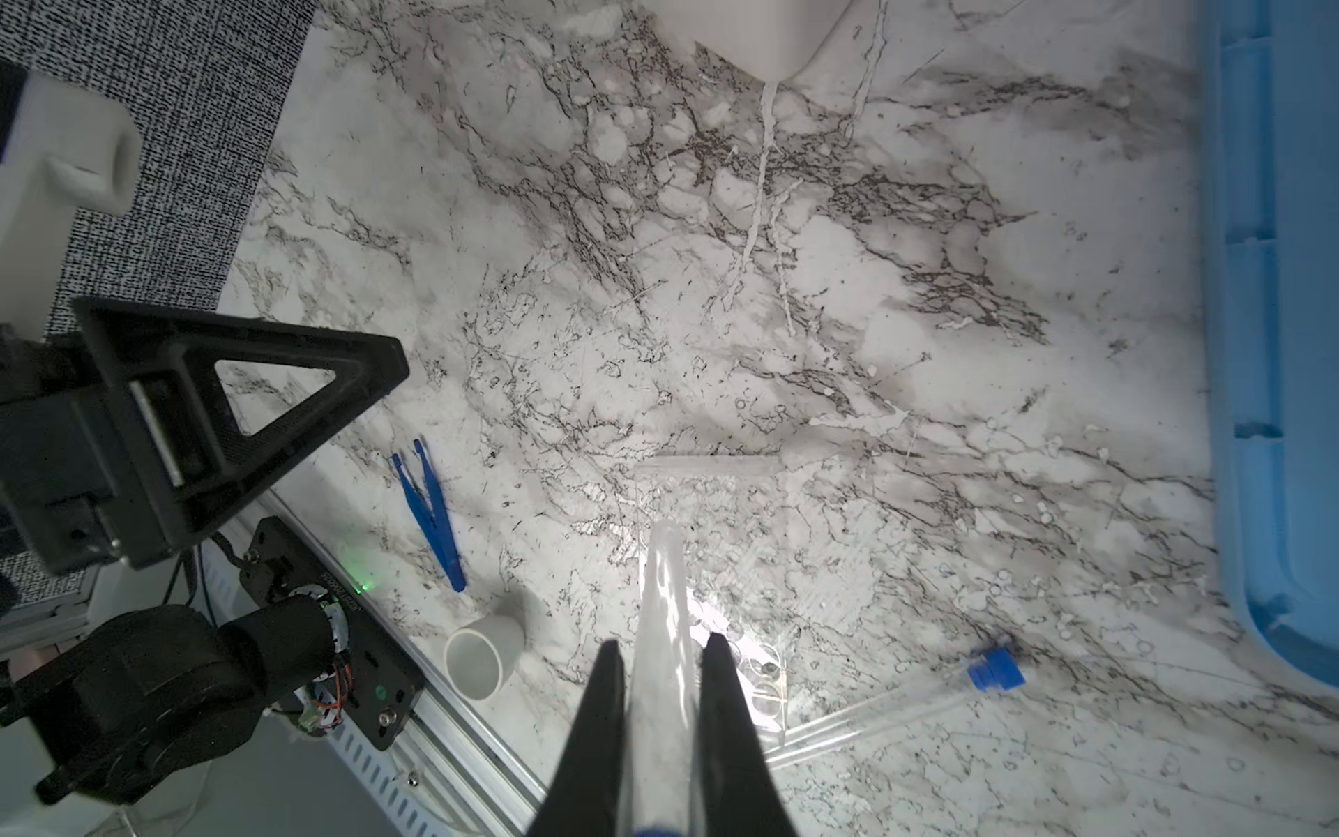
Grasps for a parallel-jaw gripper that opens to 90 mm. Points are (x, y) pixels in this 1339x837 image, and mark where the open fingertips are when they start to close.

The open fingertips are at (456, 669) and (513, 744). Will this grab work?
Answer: No

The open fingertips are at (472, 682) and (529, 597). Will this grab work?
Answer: Yes

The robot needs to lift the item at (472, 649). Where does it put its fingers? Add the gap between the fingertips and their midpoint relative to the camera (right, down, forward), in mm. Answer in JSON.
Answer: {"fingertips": [[475, 598], [527, 687]], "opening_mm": 65, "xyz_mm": [-102, 153, 319]}

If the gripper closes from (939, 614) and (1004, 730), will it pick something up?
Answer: Yes

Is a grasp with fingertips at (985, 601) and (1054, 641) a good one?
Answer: No

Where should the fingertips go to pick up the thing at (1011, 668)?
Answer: [[969, 627], [1006, 702]]

